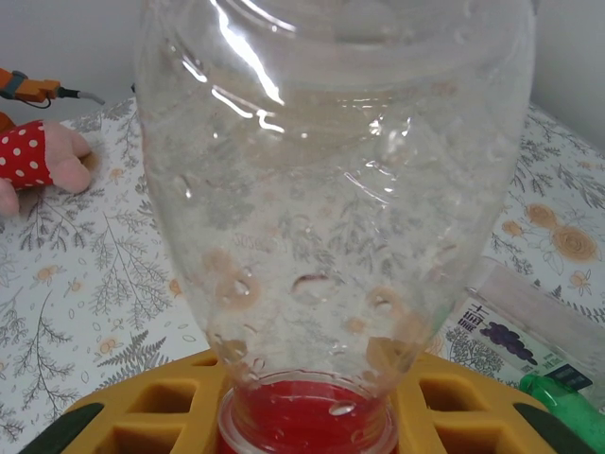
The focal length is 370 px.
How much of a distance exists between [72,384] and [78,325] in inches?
2.12

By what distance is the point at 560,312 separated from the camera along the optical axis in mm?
309

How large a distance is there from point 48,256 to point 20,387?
0.133m

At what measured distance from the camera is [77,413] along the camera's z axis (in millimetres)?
61

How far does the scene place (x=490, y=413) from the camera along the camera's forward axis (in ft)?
0.197

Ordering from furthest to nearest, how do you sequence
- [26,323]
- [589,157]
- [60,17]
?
[60,17], [589,157], [26,323]

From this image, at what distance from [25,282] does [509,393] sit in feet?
1.478

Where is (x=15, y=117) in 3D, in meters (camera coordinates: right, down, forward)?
(-0.440, -0.166, 0.564)

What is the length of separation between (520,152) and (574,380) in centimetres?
28.0

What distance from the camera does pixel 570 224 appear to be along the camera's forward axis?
38.3 centimetres

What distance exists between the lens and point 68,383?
0.319m

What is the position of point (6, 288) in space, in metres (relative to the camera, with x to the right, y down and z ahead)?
(-0.303, 0.064, 0.376)

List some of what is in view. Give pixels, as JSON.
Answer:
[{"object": "red cap", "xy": [307, 416]}]

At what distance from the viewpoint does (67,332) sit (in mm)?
346

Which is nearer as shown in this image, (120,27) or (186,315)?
(186,315)

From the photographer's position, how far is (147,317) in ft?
1.150

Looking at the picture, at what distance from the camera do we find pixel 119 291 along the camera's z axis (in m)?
0.367

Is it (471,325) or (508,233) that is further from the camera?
(508,233)
